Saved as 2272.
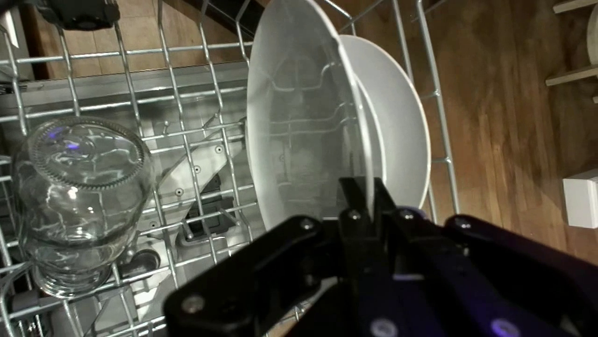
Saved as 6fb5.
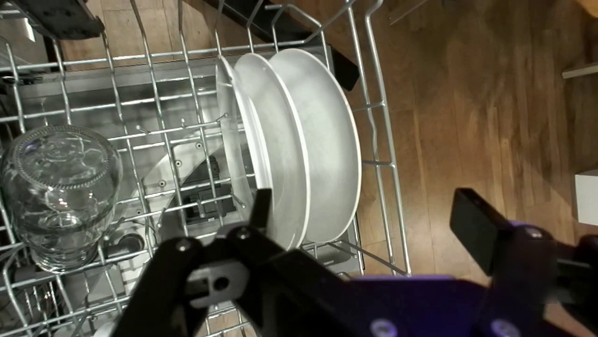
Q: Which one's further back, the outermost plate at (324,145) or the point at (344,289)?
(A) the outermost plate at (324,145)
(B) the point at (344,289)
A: A
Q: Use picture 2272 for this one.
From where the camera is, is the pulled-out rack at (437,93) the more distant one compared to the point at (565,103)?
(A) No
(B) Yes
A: A
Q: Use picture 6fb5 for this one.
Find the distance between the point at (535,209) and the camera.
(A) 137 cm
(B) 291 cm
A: A
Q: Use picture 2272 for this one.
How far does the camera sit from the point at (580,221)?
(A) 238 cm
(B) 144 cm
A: B
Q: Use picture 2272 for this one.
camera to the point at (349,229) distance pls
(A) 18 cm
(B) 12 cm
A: B
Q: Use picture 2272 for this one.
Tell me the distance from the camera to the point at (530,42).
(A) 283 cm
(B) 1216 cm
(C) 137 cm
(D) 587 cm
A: C
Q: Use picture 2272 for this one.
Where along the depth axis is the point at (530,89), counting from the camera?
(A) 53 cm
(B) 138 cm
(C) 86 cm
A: B
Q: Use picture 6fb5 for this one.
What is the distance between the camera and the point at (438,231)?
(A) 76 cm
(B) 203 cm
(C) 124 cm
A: C
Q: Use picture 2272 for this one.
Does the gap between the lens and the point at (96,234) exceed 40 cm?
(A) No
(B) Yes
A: A
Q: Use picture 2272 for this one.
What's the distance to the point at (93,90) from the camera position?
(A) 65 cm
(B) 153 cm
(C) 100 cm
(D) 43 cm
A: A
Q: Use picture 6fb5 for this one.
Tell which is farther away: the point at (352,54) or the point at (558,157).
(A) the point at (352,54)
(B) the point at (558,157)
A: B
